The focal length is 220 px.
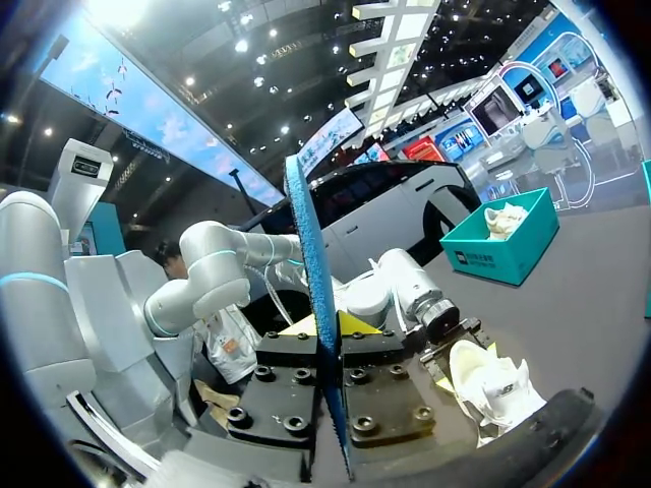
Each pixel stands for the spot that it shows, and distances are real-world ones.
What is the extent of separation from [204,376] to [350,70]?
7729 mm

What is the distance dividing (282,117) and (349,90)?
2.41 m

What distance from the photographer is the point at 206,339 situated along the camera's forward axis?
98.2cm

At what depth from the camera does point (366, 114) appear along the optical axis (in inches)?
255.15

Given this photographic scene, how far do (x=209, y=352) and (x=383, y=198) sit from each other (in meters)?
2.51

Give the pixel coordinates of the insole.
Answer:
[316, 305]

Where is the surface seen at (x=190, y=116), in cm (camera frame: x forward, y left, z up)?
(393.7, 344.8, 292.4)

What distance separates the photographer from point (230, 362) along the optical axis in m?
1.00

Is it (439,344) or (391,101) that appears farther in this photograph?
(391,101)

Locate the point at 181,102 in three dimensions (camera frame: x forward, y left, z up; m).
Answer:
(3.466, 3.496, 3.118)

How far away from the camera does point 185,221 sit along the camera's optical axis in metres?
5.17

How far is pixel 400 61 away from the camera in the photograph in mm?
5074

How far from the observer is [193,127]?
4217 mm

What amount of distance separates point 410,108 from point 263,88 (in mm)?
5196

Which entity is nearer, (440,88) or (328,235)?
(328,235)

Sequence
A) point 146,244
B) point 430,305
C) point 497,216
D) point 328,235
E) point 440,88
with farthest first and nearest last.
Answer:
point 440,88 → point 146,244 → point 328,235 → point 497,216 → point 430,305

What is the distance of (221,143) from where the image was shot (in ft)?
16.51

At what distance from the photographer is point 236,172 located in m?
5.70
